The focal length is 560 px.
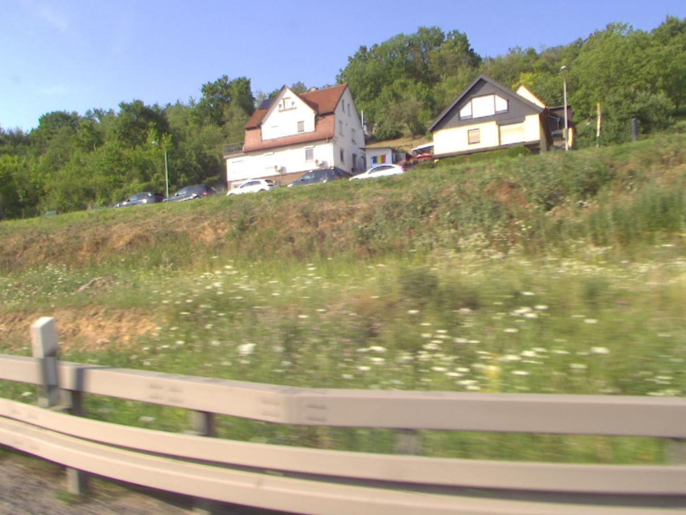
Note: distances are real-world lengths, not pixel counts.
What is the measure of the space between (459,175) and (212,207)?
52.1 ft

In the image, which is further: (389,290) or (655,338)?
(389,290)

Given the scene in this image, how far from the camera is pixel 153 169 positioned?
241 ft

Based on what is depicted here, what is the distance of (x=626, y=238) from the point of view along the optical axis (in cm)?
1763

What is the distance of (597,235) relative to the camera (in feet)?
59.9

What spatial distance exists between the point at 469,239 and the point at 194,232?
1806 cm

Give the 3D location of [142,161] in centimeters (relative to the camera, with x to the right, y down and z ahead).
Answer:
(-2629, -1203, 7458)

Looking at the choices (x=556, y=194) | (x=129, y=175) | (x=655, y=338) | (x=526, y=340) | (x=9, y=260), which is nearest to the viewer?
(x=655, y=338)

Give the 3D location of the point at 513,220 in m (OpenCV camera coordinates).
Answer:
(6.64, -1.37, 22.04)

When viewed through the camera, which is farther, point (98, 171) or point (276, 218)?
point (98, 171)

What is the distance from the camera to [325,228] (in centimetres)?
2747

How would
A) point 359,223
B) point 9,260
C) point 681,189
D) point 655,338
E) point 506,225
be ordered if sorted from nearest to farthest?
point 655,338 < point 681,189 < point 506,225 < point 359,223 < point 9,260

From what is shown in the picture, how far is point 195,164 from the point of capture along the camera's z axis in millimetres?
76546

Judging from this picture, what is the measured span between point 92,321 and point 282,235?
1194 cm

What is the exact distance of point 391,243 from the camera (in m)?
22.6

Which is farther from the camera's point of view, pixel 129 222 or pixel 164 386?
pixel 129 222

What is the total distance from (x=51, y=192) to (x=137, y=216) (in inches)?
1514

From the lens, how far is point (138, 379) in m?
8.95

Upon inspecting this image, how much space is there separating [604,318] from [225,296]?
605 centimetres

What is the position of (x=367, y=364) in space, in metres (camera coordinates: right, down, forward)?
(0.31, 1.31, 7.19)

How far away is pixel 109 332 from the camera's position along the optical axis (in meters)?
12.4

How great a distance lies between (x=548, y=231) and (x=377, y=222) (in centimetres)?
858

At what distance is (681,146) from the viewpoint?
68.1ft
